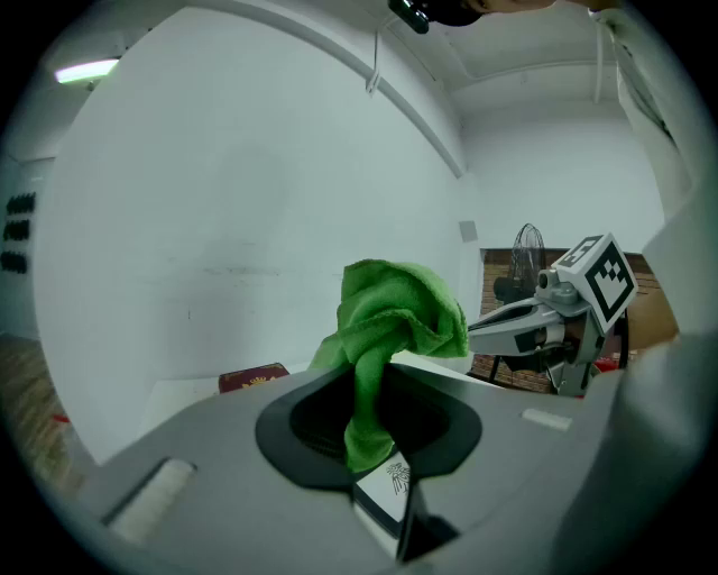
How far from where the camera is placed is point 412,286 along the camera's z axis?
0.337 ft

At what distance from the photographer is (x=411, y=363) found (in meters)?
0.54

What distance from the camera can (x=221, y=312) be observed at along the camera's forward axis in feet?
1.12

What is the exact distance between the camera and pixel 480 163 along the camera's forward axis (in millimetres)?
1317

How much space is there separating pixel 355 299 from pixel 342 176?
0.59m

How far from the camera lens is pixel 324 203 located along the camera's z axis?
1.679ft

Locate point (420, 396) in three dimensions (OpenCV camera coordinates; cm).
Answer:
(2.7, 5.2, 6.8)

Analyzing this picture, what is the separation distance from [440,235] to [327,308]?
967 millimetres

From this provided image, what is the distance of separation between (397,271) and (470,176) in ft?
6.60

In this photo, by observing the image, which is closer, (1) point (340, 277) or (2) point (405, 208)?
(1) point (340, 277)

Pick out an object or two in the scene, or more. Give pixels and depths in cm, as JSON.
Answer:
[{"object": "cloth", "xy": [393, 321], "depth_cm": 10.0}]

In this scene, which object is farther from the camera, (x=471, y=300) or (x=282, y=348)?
(x=471, y=300)

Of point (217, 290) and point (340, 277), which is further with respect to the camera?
point (340, 277)

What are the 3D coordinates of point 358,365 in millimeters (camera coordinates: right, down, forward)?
(-2, 50, 99)

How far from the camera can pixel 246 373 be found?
0.32m

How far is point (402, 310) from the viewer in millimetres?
98

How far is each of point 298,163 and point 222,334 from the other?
525mm

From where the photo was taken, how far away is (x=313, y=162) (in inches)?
18.34
